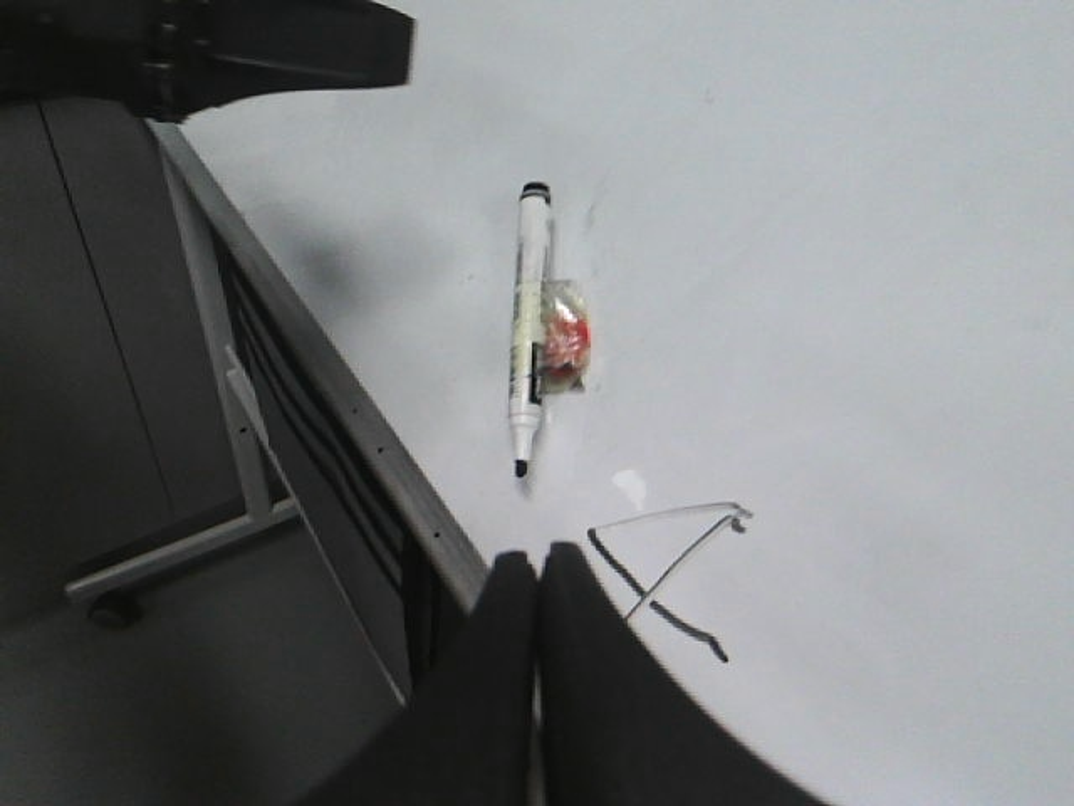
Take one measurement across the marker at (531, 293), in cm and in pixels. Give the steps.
Real size ~ 14.3 cm
Opposite edges: (520, 476), (538, 184)
Size in pixels = sqrt((538 - 520)**2 + (476 - 184)**2) = 293 px
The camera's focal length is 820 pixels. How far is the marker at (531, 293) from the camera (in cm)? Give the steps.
Distance from the camera = focal length * real size / size in pixels = 820 * 14.3 / 293 = 40.0 cm
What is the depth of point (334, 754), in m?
1.197
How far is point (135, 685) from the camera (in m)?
1.260
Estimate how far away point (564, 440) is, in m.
0.372
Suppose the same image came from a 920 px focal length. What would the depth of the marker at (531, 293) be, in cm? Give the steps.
Distance from the camera = focal length * real size / size in pixels = 920 * 14.3 / 293 = 44.9 cm
